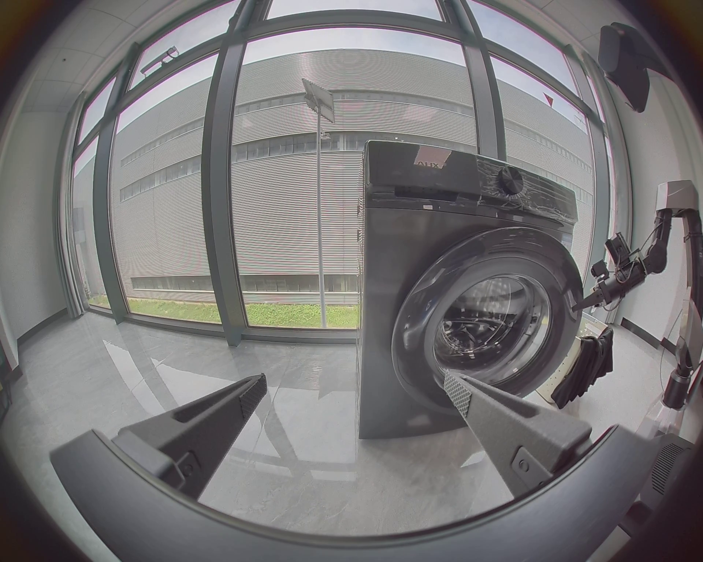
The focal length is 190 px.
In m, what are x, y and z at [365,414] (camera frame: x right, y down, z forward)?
(0.043, 0.385, 0.474)

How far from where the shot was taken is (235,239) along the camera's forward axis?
981 millimetres

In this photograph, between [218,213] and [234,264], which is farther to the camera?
[234,264]

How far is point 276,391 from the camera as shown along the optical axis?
0.732 meters

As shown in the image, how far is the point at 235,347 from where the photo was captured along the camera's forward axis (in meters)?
1.013

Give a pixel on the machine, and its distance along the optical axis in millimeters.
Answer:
(411,240), 328 millimeters

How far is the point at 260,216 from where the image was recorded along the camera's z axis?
95.1 cm

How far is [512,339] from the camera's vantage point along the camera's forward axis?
16.29 inches

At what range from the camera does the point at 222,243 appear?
0.893 meters

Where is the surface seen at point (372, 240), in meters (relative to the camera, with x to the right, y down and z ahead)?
(0.038, -0.071, 0.330)

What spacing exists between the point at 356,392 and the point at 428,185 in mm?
796

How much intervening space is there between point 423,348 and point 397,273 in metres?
0.170

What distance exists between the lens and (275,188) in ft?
2.982

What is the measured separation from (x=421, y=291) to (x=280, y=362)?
0.877 m

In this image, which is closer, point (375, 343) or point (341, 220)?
point (375, 343)

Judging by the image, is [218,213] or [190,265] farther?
[190,265]

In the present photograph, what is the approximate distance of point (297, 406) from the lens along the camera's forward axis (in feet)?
2.189

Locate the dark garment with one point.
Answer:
(586, 365)

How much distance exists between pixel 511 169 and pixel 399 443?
2.718ft
